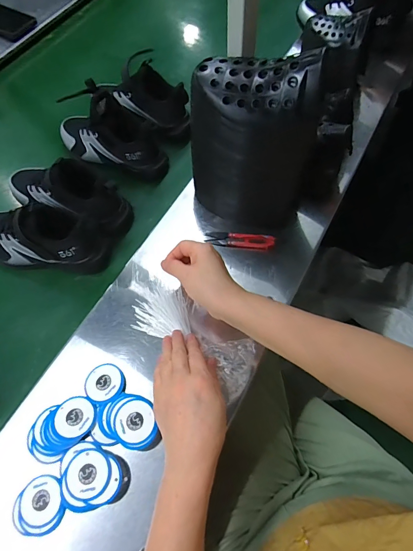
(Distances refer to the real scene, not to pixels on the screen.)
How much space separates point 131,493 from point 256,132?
1.421 ft

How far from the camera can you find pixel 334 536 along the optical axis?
0.990 ft

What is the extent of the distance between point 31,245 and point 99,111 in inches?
9.50

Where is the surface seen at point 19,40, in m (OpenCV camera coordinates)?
(-0.437, -0.549, 0.779)

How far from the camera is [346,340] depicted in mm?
321

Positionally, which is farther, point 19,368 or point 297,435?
point 297,435

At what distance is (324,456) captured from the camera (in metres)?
0.485

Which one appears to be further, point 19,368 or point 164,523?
point 19,368

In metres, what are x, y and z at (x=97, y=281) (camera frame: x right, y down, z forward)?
(-0.170, 0.010, 0.520)

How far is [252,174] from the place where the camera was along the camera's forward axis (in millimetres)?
447

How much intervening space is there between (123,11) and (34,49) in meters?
0.253

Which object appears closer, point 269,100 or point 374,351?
point 374,351

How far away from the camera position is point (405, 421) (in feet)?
0.991

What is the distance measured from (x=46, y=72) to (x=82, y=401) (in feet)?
2.431

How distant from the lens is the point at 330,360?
1.081ft

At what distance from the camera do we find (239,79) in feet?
1.225

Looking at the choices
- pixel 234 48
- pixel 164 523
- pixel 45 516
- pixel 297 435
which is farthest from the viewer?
pixel 297 435

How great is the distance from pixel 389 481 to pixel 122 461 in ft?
1.086

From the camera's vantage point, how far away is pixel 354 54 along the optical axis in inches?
22.74

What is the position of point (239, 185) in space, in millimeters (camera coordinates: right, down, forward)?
(47, -126, 467)

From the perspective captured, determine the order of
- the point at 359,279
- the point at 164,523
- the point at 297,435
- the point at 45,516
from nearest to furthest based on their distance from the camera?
the point at 164,523 < the point at 45,516 < the point at 297,435 < the point at 359,279

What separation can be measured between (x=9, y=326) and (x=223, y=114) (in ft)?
1.370

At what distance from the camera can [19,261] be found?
0.508 meters
